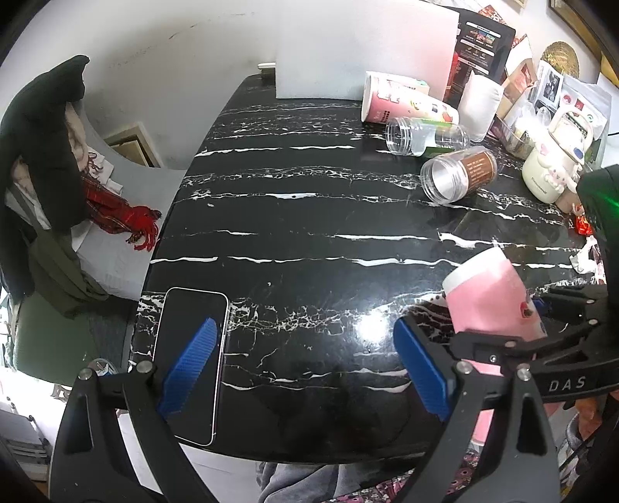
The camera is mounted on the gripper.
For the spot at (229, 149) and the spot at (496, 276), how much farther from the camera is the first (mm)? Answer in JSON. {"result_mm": 199}
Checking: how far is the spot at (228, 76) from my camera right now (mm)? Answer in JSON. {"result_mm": 530}
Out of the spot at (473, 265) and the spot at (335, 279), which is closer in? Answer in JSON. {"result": "spot at (473, 265)"}
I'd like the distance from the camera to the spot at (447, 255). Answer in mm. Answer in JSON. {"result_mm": 228}
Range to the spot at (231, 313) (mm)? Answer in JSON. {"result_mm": 205}
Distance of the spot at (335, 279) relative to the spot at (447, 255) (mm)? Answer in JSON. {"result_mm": 129}
